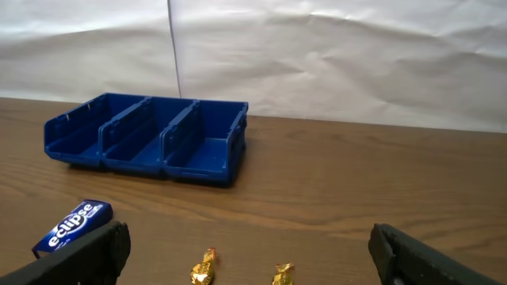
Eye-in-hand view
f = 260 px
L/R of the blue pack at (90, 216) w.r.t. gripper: Left.
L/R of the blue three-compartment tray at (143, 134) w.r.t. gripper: Left.
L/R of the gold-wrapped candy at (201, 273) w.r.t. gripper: Left.
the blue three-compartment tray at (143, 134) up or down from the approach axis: Down.
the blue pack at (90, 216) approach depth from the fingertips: 14.7 centimetres.
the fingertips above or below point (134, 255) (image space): Above.
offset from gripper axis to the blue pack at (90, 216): 19.0 centimetres left / 14.1 centimetres down.
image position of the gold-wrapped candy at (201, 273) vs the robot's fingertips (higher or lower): Lower.
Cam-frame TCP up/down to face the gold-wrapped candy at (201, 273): Down.
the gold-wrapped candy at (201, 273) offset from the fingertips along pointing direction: 9.3 centimetres.
